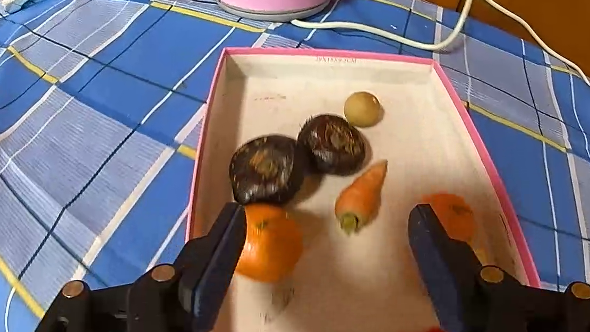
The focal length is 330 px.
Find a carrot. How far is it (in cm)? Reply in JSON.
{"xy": [356, 206], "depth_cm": 18.2}
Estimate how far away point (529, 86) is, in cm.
35.0
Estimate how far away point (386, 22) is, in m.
0.381
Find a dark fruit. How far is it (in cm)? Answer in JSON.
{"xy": [268, 168], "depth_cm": 18.2}
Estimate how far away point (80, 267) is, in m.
0.141
